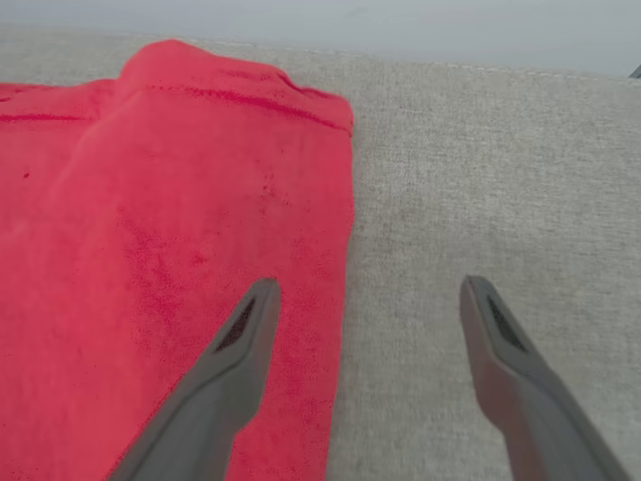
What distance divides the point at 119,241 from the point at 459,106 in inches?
6.34

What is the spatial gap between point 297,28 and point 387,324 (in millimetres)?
261

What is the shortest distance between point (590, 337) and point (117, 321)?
18.6cm

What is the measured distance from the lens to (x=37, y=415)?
0.171 m

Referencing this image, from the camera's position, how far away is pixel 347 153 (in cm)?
20.0

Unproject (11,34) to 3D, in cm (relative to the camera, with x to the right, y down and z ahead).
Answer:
(-15.9, -10.6, 23.2)

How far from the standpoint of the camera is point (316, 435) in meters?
0.165

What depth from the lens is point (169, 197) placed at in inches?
7.44

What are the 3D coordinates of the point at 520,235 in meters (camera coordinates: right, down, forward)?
(0.087, -0.002, 0.187)

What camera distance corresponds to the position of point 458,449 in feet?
0.539

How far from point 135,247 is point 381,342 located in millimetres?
104

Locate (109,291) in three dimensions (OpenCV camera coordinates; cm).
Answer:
(-8.2, 1.9, 18.2)

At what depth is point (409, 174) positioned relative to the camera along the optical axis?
0.197 meters

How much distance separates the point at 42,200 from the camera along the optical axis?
20.0 centimetres

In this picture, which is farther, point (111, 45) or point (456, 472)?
point (111, 45)

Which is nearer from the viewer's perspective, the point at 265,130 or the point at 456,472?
the point at 456,472

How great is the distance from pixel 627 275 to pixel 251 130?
0.177 m

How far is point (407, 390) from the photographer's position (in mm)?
170

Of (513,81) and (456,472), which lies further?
(513,81)

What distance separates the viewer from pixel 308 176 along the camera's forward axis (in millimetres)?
201

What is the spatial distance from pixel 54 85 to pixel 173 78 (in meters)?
0.063
